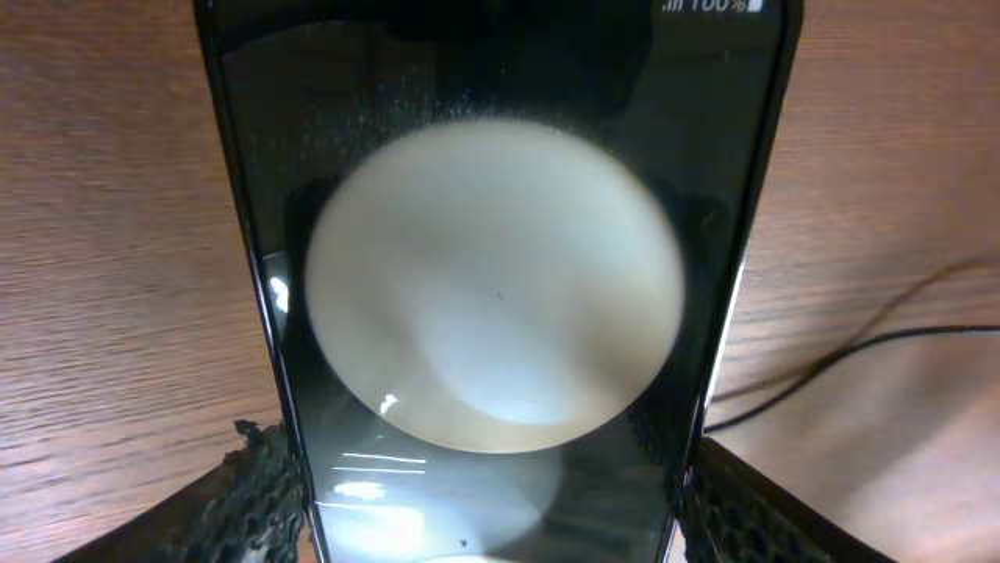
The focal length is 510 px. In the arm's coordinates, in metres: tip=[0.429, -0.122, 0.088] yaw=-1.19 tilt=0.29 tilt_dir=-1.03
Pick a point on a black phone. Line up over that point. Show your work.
Black phone: pixel (653, 77)
Going straight down, the gripper lands at: (496, 462)
Gap right in the image: about 0.018 m
Gap up in the image: about 0.067 m
Image right, in the arm's axes = (cos(yaw), sin(yaw)) = (cos(-1.19), sin(-1.19)) = (0.372, -0.928)
Image up, in the arm's axes = (-sin(yaw), cos(yaw)) = (0.928, 0.372)
Move = gap right * image right + gap up * image up = 0.018 * (0.372, -0.928) + 0.067 * (0.928, 0.372) = (0.069, 0.008) m
New position = tip + move = (0.429, -0.122) + (0.069, 0.008) = (0.498, -0.114) m
Length of the move = sqrt(0.069^2 + 0.008^2) = 0.069 m
Lined up to begin with (within 0.02 m)? 0.069 >= 0.02, so no
